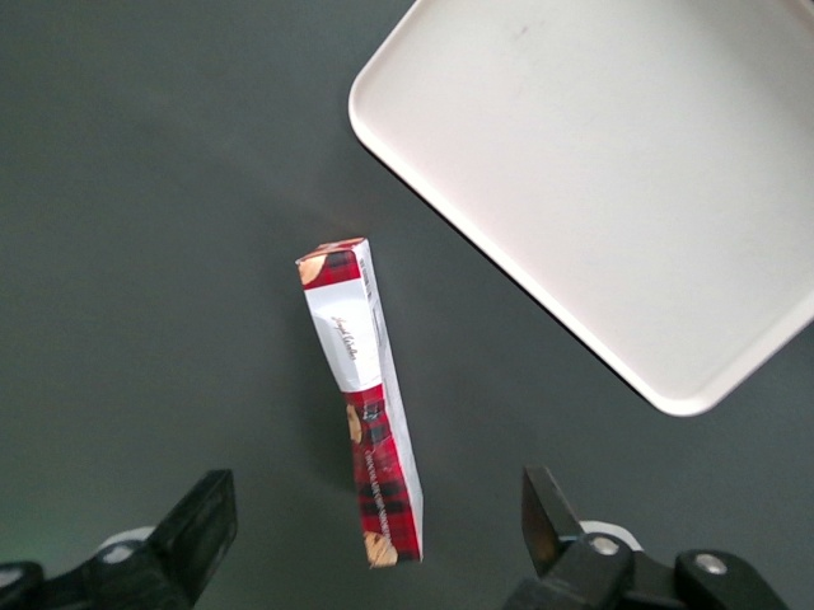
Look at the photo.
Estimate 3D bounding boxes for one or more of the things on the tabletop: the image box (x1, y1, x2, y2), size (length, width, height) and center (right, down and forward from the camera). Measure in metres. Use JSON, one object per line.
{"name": "red plaid cookie box", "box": [298, 238, 422, 567], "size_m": [0.241, 0.048, 0.086], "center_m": [-0.028, 0.070, 0.391]}

